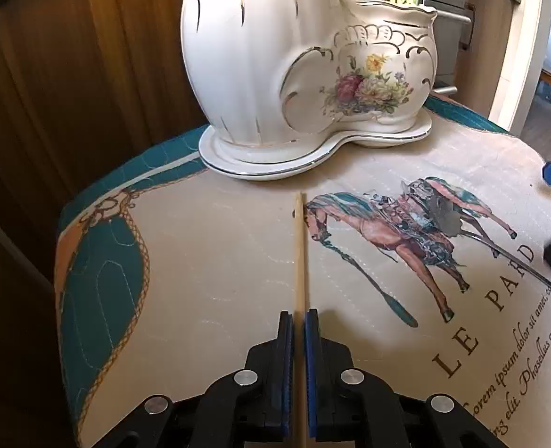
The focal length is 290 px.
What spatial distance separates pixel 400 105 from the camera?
171 millimetres

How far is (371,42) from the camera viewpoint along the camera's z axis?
5.51 inches

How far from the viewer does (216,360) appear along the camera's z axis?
0.117 metres

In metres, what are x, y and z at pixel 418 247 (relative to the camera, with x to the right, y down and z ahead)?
(0.080, 0.012, 0.149)

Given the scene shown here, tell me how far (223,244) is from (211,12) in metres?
0.124

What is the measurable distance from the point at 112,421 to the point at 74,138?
0.351 m

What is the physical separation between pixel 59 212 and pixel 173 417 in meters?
0.419

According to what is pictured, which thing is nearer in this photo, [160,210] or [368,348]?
[368,348]

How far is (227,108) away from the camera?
148 millimetres

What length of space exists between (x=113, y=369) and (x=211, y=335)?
5.5 cm

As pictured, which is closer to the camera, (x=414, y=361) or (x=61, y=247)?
(x=414, y=361)

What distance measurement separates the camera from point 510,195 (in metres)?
0.169

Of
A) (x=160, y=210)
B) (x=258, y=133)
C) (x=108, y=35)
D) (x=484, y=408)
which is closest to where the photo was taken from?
(x=484, y=408)

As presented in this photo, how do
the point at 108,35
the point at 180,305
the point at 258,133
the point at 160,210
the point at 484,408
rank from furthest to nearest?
the point at 108,35 > the point at 160,210 > the point at 258,133 > the point at 180,305 > the point at 484,408

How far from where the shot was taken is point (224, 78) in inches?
5.21

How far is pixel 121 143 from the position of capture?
354 mm

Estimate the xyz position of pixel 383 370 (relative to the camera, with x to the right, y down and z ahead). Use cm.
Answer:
(4.6, 6.2, 10.6)

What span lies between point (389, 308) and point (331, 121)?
0.389 feet

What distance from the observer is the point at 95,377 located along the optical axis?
0.110 m

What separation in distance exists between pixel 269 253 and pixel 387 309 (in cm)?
6.8

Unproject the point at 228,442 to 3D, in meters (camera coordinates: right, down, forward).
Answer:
(-0.012, 0.049, 0.052)

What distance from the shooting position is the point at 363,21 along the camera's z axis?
136 mm

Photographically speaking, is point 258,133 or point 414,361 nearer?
point 414,361
